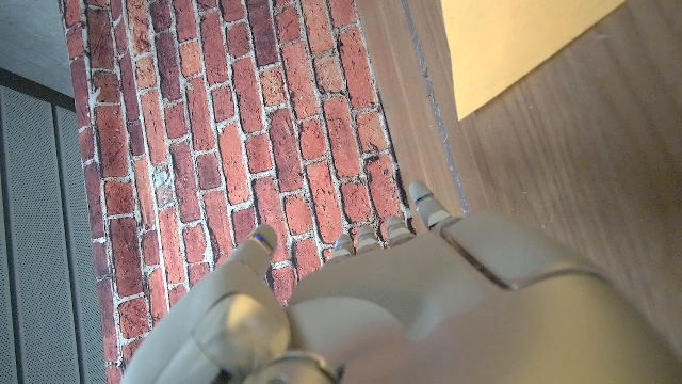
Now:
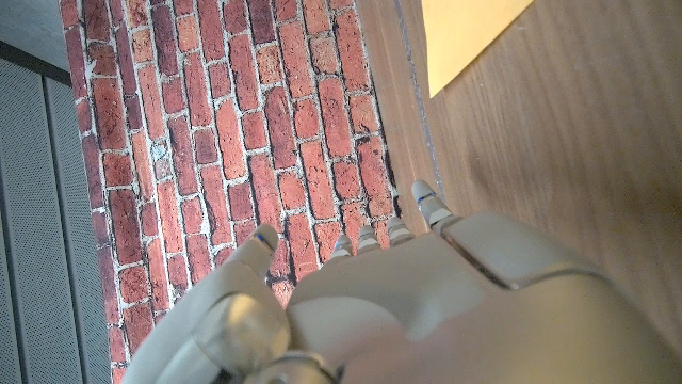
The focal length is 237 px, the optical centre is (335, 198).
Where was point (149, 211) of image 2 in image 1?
[151, 240]
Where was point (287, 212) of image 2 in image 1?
[294, 238]
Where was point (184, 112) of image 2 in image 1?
[187, 137]
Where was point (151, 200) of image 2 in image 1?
[153, 227]
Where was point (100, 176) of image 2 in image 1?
[101, 205]
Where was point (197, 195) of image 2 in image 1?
[200, 222]
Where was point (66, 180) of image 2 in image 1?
[71, 206]
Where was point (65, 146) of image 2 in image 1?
[71, 172]
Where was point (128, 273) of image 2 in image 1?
[128, 306]
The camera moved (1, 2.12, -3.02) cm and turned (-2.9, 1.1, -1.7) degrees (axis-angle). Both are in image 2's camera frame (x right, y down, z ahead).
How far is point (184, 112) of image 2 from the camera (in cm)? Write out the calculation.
Same point in image 1: (187, 137)
Lens distortion: small, but non-square pixels can throw off triangulation
Depth by eye ≈ 62.9 cm
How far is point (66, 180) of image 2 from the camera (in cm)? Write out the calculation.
Same point in image 1: (71, 206)
Lens distortion: small
Corrected for the turn = (71, 206) rotated by (2.9, -1.1, 1.7) degrees = (61, 186)
Disparity in y = 186 − 180 = 6 px, too small to triangulate
Depth by eye ≈ 120.8 cm
